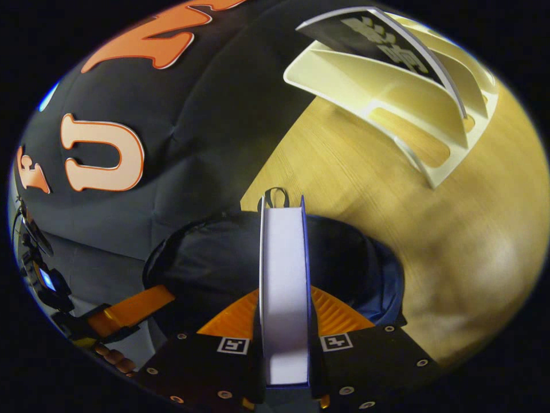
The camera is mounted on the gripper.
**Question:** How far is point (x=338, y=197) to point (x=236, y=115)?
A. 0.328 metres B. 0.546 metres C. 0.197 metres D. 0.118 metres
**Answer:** A

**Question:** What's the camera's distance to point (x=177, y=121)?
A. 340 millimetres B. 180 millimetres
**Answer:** A

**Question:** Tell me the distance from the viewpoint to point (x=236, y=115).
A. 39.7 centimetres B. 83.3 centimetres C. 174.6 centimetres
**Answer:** A

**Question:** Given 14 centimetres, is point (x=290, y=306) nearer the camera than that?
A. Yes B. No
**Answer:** A

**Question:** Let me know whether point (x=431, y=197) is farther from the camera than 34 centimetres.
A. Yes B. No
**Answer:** B

